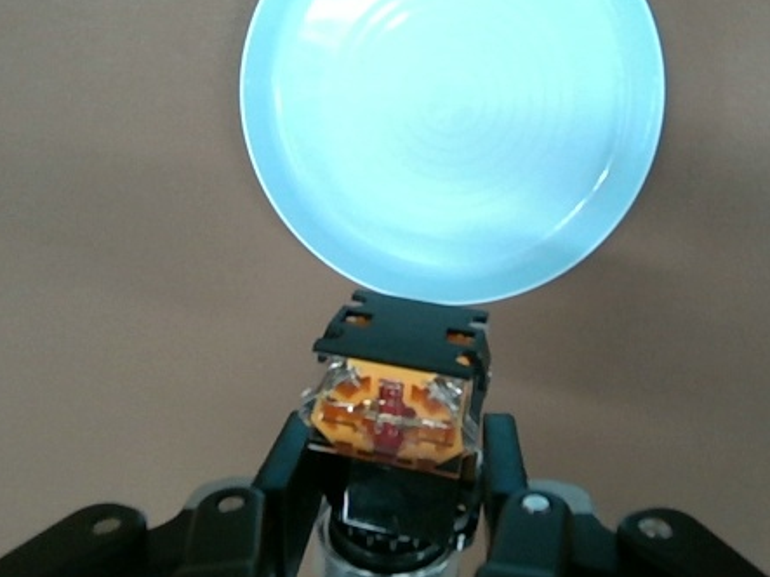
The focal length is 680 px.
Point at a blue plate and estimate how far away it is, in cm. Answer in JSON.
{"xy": [454, 73], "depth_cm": 30.5}
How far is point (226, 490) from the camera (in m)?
0.119
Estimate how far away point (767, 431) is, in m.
0.347
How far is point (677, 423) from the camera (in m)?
0.347
